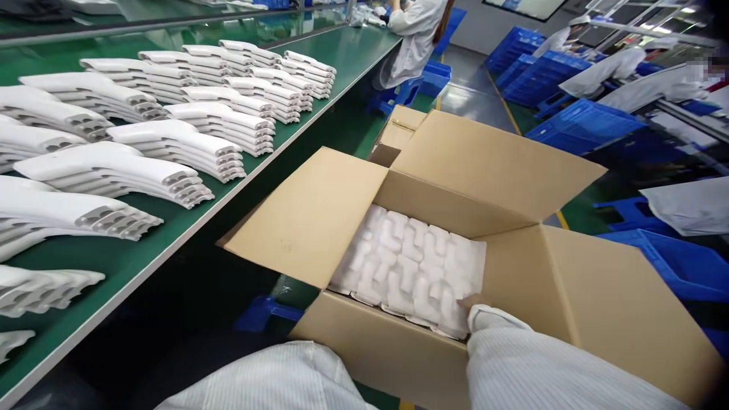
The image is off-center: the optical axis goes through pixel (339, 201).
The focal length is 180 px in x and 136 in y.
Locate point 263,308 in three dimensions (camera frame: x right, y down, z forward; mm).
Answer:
(-303, 561, 705)

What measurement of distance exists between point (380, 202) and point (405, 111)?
0.520m

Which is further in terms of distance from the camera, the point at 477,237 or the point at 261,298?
the point at 261,298

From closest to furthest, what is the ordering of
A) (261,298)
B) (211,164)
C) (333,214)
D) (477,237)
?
(211,164) < (333,214) < (477,237) < (261,298)

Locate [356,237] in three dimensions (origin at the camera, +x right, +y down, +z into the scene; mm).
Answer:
(57, 169, 635)

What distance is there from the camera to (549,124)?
2.227m

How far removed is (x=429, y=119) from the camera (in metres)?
0.473

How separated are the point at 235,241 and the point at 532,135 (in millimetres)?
3569

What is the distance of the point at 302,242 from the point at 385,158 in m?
0.443

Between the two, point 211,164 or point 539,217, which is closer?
point 211,164

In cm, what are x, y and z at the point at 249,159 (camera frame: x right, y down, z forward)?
(-16.8, -10.6, 32.8)

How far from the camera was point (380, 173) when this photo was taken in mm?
496

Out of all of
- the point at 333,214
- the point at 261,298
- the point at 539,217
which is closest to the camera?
the point at 333,214

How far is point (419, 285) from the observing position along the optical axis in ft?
1.977

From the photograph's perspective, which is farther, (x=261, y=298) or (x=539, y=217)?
(x=261, y=298)

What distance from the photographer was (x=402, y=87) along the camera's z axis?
5.336ft

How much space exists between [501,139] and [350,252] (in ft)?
1.962

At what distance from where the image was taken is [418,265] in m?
0.642

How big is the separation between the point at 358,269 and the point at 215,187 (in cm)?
51.9

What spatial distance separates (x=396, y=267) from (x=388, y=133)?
63.2cm

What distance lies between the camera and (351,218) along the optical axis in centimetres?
38.8

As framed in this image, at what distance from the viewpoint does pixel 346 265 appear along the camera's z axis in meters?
0.590

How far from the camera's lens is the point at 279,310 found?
2.327ft
